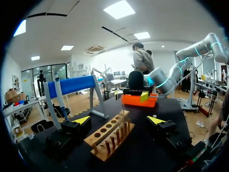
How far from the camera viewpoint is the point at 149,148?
0.670ft

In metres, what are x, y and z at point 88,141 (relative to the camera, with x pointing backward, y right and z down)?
(-0.175, -0.087, 0.153)

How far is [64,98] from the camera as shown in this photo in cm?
358.9

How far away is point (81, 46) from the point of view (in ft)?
10.196

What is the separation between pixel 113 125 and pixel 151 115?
28.8 cm

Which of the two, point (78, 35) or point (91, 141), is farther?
point (78, 35)

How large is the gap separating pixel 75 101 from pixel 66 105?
531 mm

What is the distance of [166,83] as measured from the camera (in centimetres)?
39.0

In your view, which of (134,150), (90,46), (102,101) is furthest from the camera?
(90,46)

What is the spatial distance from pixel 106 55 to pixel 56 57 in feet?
11.962

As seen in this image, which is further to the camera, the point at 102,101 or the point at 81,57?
the point at 81,57

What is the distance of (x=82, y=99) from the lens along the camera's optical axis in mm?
3240

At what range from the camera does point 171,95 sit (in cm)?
272.2

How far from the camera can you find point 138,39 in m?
2.923

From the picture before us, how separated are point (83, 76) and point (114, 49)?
4.428 meters

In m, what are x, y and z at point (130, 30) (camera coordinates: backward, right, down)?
(-2.211, 0.460, -2.208)

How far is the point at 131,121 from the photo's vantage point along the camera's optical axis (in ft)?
1.306

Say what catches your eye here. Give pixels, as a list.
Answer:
- rack (111, 138)
